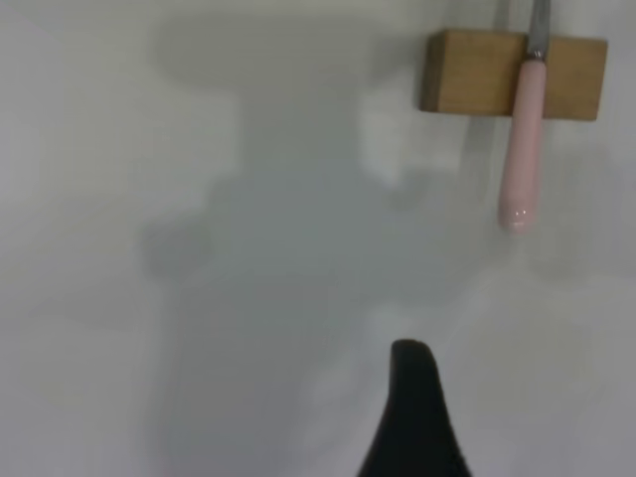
- What is the depth value of the point at (492, 375)? Give it in metres. Leave out the unit.
= 0.285
- Along the viewing direction, how far away is the point at (364, 102)? Give it in metres. Leave out the unit.
= 0.256
- What's the camera depth reading for the point at (406, 449)? Give it in metres. Leave out the unit.
= 0.083
- Tell me the distance between the point at (398, 255) and the point at (185, 88). Give it in metres. Leave out the unit.
= 0.115
- Checking: how far is the point at (185, 88) from my camera right now? Give it in metres. Leave out the unit.
= 0.250
- From where this photo was taken, how far away is the point at (150, 164)? Give it in metres. Leave out the unit.
= 0.254
